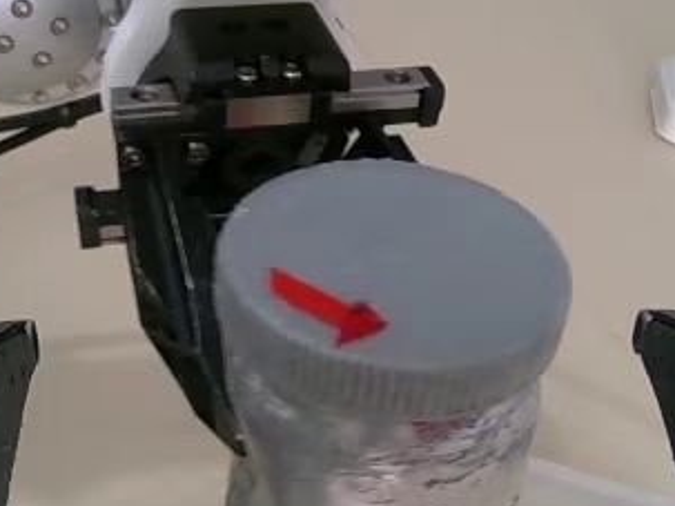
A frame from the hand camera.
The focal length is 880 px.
The span of the grey lid from edge to edge is 47 mm.
